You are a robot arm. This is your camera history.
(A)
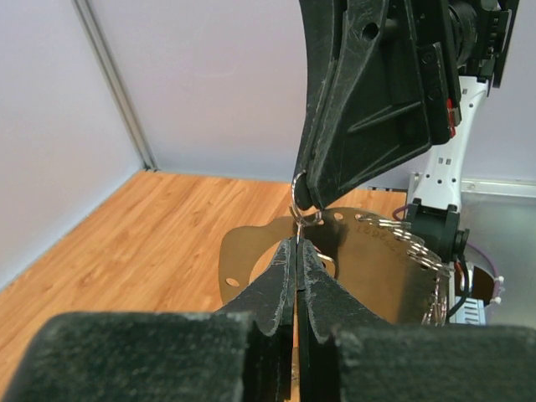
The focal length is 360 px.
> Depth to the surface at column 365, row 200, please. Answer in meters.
0.754m
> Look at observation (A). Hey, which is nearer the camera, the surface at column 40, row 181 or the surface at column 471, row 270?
The surface at column 471, row 270
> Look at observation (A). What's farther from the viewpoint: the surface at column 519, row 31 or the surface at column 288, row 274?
The surface at column 519, row 31
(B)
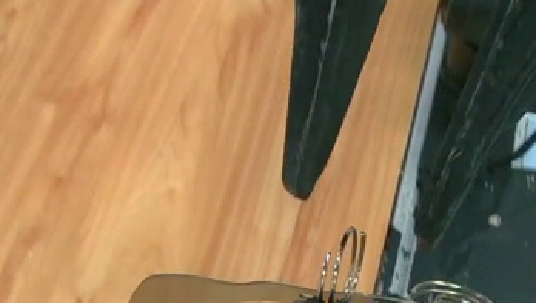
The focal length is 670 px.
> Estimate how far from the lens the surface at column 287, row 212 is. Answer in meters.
0.512m
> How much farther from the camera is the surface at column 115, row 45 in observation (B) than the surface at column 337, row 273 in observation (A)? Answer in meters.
0.455m
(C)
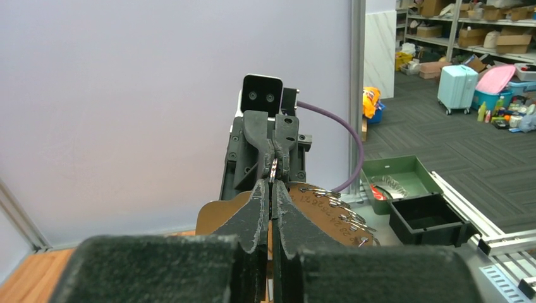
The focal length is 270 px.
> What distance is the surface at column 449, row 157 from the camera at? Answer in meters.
2.407m
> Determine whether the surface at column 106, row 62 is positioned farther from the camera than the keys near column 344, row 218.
Yes
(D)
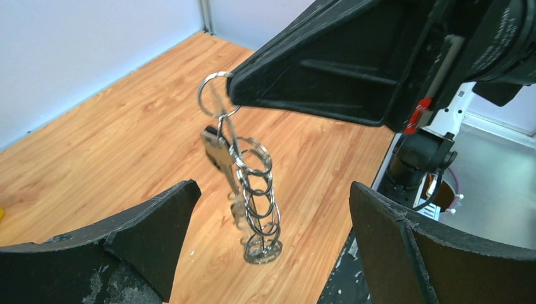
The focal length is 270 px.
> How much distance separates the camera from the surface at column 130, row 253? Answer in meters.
0.083m
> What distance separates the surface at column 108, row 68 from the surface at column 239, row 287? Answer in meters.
0.663m
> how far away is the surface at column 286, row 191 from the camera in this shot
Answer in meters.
0.537m
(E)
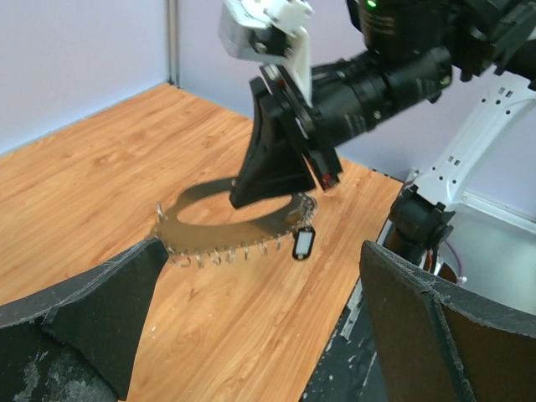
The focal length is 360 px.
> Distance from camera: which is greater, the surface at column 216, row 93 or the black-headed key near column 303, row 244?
The surface at column 216, row 93
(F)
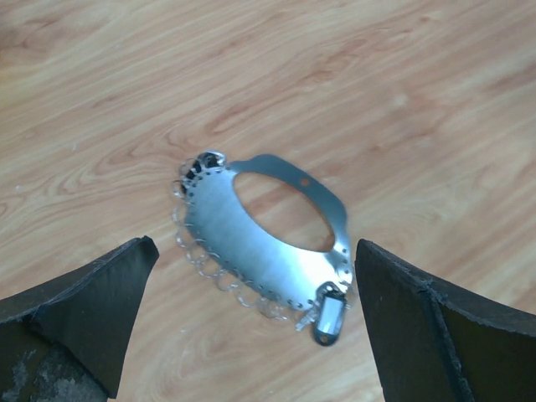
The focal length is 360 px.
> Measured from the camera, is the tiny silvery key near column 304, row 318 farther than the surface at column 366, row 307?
Yes
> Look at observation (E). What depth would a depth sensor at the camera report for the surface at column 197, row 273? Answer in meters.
0.567m
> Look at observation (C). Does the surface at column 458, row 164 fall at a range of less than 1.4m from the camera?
No
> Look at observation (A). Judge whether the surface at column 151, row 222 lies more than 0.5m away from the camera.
Yes
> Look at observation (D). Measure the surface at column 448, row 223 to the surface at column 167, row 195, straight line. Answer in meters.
0.545m
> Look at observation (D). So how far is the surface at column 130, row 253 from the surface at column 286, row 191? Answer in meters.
0.462m
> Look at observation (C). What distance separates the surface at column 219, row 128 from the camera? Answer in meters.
0.745m
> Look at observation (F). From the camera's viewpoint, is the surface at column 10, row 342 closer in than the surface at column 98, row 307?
Yes
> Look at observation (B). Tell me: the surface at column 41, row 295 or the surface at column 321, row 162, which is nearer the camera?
The surface at column 321, row 162
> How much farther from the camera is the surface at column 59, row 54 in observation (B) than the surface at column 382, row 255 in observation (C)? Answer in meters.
0.572m
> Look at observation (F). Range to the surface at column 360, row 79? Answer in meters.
0.398m
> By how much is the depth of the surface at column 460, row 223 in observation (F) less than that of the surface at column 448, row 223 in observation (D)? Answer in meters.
0.143m
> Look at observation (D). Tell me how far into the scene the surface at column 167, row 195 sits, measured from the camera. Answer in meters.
0.116m
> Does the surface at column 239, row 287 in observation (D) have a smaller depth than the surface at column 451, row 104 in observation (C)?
Yes
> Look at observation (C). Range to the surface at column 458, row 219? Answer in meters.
0.663m
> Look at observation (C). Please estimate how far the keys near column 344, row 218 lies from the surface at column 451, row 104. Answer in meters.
3.683m
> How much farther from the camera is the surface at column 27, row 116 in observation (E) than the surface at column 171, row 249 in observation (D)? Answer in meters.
0.624m
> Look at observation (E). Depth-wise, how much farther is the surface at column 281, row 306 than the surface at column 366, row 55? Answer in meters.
0.272m
